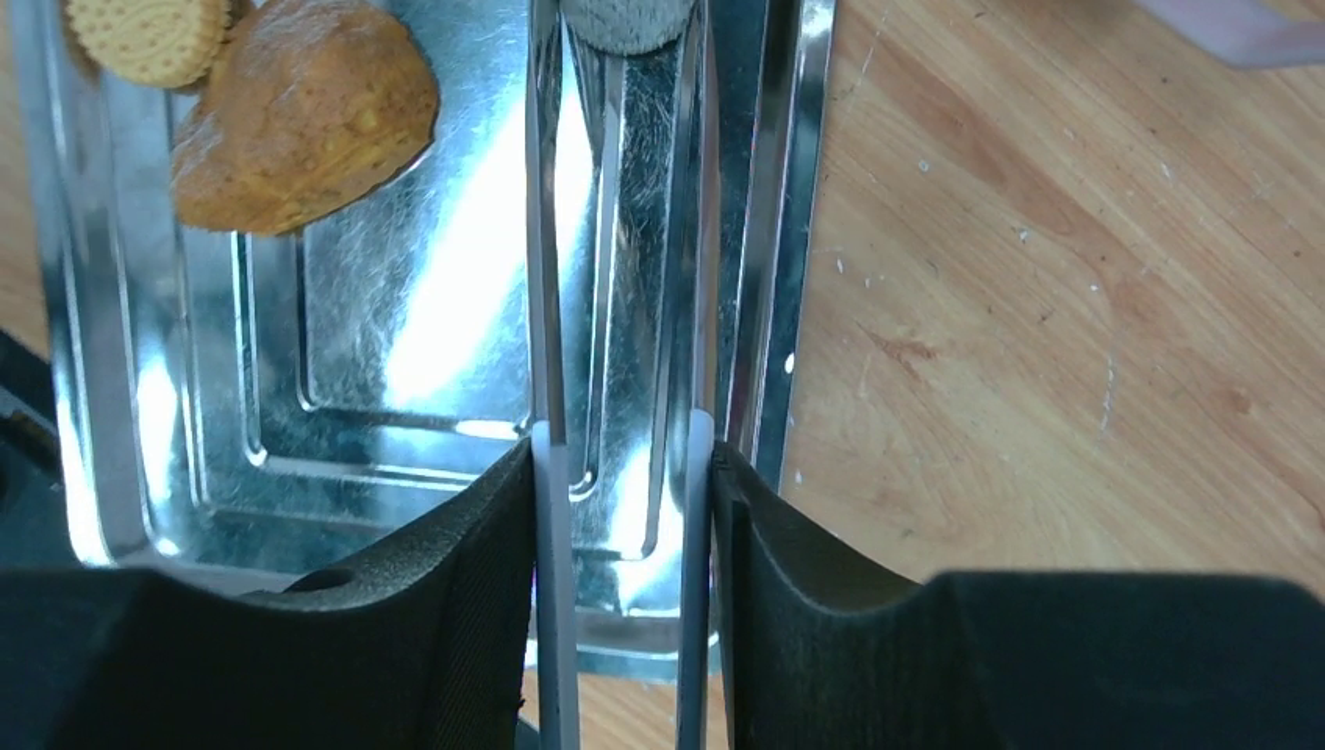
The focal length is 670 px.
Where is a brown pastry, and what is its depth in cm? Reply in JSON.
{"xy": [310, 121], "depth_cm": 19.7}
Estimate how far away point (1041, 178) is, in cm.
21.2
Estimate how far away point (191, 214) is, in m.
0.220
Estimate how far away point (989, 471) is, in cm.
23.2
